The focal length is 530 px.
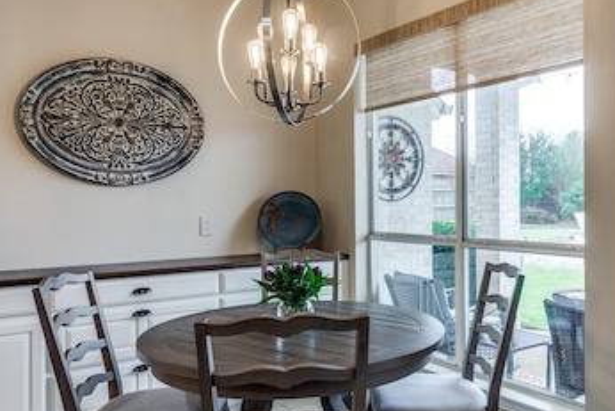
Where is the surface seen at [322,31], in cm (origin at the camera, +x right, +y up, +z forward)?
(14, 132, 406)

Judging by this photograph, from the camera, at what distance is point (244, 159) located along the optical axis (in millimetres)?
3921

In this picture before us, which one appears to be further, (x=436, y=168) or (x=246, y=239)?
(x=246, y=239)

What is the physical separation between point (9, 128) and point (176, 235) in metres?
1.11

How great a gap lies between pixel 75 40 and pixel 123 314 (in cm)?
165

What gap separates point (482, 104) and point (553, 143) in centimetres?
51

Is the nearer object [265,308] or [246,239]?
[265,308]

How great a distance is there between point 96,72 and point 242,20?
3.49ft

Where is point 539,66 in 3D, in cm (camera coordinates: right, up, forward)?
(110, 66, 238)

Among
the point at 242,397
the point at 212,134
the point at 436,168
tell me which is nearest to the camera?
the point at 242,397

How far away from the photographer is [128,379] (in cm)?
313

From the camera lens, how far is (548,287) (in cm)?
249

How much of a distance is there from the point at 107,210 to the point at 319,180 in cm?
147

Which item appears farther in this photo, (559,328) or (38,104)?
(38,104)

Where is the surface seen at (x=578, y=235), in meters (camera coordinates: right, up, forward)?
(1.25, -0.14, 2.31)

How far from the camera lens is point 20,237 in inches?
130

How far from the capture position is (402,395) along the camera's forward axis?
210 centimetres

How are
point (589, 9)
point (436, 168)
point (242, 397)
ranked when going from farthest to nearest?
point (436, 168)
point (589, 9)
point (242, 397)

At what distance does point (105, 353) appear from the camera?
7.92 feet

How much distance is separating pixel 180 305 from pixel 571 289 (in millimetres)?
2181

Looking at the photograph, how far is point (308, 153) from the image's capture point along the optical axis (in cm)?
415

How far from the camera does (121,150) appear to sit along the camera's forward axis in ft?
11.4

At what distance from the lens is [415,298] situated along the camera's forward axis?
132 inches
